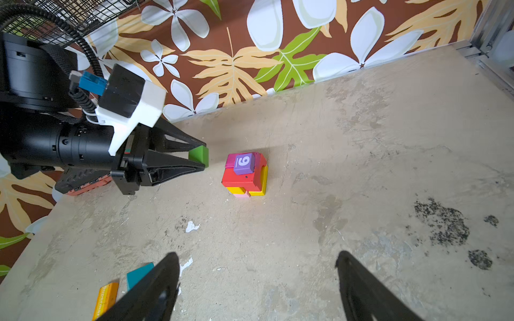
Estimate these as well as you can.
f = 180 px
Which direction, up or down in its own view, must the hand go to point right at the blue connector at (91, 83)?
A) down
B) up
B)

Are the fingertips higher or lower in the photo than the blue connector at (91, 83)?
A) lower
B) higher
A)

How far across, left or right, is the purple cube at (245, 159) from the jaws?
1.5 cm left

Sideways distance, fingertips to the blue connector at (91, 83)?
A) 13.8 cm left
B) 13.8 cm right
A)

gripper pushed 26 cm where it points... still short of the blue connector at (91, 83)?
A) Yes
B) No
B)

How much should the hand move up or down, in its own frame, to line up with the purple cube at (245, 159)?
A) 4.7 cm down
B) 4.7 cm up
A)

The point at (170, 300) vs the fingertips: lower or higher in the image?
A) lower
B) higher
A)

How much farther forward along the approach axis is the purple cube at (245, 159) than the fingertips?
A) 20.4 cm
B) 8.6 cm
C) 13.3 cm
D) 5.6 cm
A)

